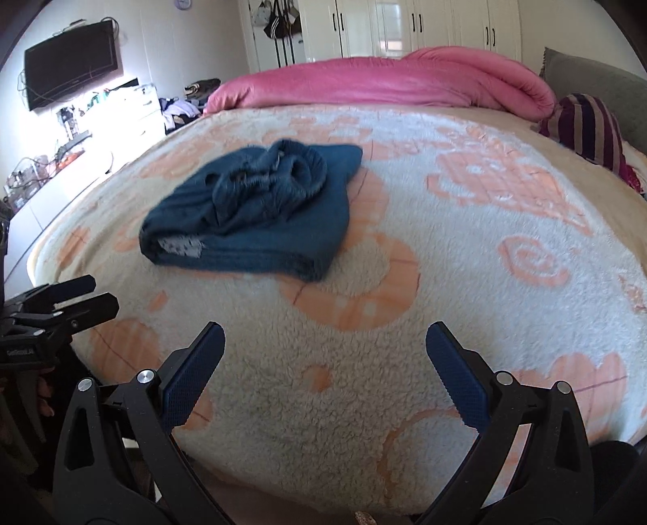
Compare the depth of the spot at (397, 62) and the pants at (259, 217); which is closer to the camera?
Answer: The pants at (259, 217), I think.
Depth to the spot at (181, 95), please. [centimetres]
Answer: That's 171.9cm.
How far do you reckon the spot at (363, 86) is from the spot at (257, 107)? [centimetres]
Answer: ~41.9cm
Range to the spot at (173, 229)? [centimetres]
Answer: Around 17.2cm.
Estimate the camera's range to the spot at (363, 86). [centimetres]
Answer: Estimated at 68.8cm.
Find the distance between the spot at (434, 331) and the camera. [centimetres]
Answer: About 10.0cm from the camera.
